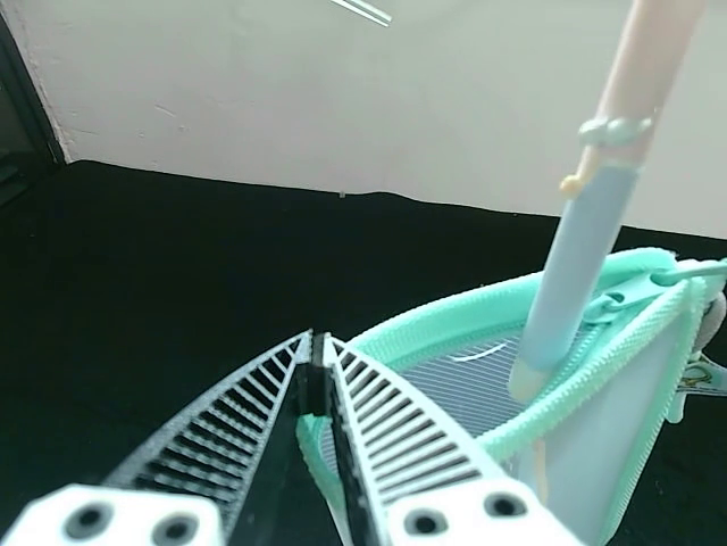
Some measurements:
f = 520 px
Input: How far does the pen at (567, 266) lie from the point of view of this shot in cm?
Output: 13.8 centimetres.
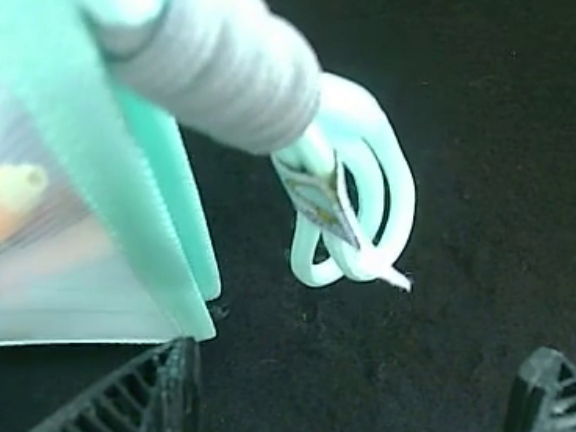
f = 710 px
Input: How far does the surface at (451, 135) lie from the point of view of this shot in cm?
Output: 30.4 centimetres.
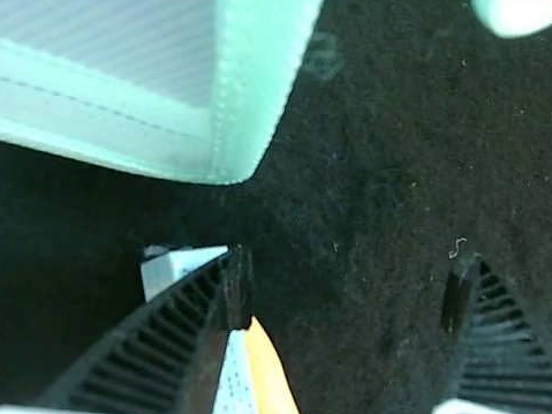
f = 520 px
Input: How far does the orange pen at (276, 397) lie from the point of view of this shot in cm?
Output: 13.5 centimetres.
